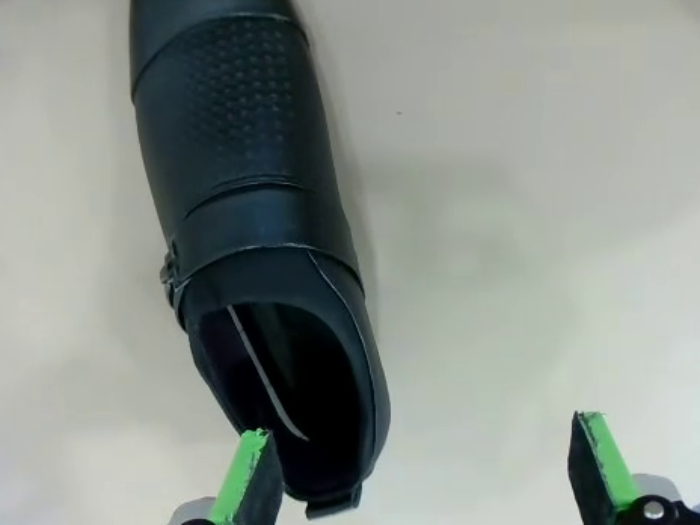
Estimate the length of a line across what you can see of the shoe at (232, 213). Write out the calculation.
Real size ≈ 7.2 cm
Edge pixels: (163, 229), (337, 190)
Apparent size = √((337 − 163)² + (229 − 190)²) = 178 px
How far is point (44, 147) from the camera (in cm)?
25.1
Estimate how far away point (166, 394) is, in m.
0.308
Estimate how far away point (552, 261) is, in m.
0.287
